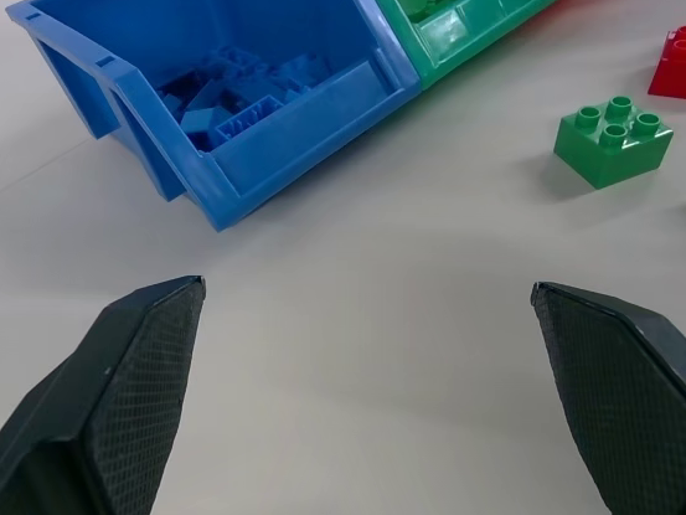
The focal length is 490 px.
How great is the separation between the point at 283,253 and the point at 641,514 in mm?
161

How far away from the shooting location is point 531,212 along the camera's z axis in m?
0.204

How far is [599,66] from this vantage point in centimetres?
26.7

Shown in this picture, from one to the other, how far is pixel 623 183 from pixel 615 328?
15.9 centimetres

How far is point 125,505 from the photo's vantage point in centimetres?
6.4

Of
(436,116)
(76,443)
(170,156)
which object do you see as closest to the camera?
(76,443)

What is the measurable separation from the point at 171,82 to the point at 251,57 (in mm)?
50

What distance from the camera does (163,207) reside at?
24.7cm

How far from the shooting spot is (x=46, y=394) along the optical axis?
2.37 inches

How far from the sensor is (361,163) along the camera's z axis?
24.3 centimetres

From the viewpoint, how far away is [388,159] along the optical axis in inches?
9.53

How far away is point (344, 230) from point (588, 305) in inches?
5.44

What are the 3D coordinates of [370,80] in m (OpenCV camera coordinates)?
(0.012, -0.080, 0.221)

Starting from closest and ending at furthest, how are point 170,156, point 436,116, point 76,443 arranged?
point 76,443, point 170,156, point 436,116

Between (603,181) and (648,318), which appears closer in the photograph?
(648,318)

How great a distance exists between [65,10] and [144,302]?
25.4 cm

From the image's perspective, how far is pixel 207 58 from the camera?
12.05 inches

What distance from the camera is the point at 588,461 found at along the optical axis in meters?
0.080

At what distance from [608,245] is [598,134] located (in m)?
0.053

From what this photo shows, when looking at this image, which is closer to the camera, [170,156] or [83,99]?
[170,156]

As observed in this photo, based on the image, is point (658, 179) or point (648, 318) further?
point (658, 179)

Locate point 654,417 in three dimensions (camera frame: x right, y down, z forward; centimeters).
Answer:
(4.2, 2.2, 6.5)

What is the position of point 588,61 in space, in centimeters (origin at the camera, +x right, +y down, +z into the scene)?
(13.6, -10.9, 27.2)
